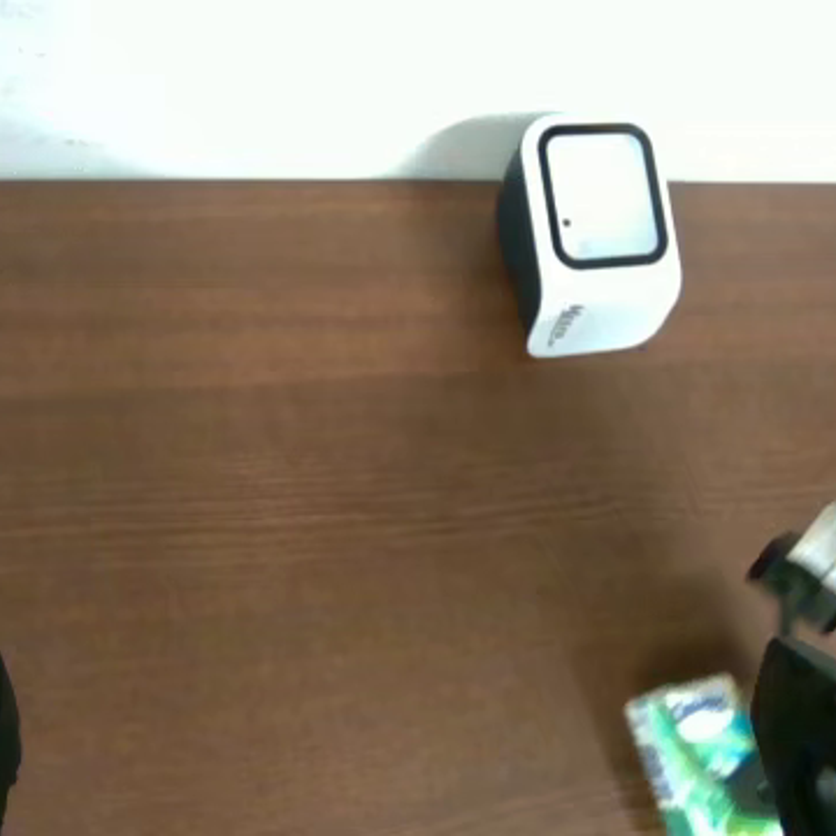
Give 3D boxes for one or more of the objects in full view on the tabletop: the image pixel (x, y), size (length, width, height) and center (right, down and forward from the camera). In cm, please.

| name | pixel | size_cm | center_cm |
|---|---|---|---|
| white cube projector | [588, 240] | [12.0, 9.1, 8.7] | [10.0, -10.6, 47.6] |

